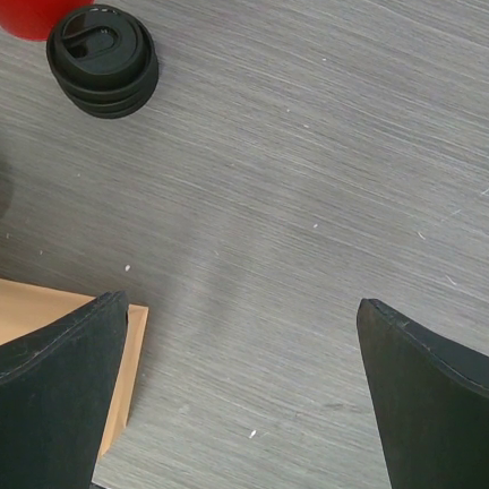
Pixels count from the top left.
Question: what's the forward distance to the red cup located at (26,8) from the fingertips along the gripper's axis
A rough figure will do.
Answer: 31 centimeters

Question: How far do I need to slide sideways to line up with the red cup located at (26,8)? A rough figure will do.
Answer: 18 centimeters to the left

